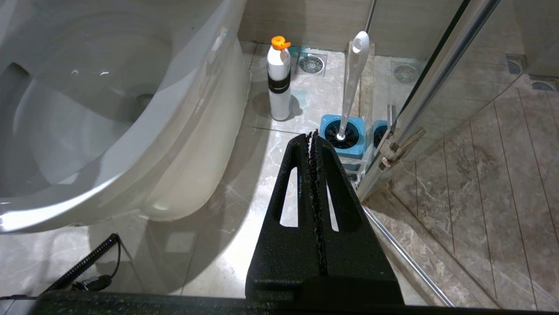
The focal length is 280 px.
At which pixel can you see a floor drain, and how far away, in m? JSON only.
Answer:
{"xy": [311, 64], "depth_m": 0.909}

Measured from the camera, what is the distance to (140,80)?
0.607 meters

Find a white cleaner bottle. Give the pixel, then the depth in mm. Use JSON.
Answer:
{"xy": [279, 83], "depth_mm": 677}

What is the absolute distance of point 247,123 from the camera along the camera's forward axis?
0.809m

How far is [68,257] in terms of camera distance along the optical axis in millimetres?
685

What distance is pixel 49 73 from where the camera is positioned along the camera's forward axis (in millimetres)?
510

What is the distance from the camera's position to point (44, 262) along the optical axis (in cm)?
68.6

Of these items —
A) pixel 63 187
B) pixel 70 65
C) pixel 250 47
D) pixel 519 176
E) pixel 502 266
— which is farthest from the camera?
pixel 250 47

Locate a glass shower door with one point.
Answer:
[436, 88]

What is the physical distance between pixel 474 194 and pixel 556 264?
203 mm

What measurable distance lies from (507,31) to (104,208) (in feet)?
1.635

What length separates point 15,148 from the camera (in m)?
0.442

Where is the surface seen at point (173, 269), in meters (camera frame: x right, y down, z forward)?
(-0.240, 0.251, 0.649)

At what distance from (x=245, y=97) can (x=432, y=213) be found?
58.7 centimetres

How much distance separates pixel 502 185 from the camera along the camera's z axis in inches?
26.56

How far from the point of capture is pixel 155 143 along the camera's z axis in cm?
36.7

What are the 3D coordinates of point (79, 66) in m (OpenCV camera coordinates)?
(-0.382, -0.181, 0.542)

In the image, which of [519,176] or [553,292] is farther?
[519,176]

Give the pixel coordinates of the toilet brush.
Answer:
(355, 83)

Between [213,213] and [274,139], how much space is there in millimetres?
256

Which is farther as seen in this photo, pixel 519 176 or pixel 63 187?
pixel 519 176
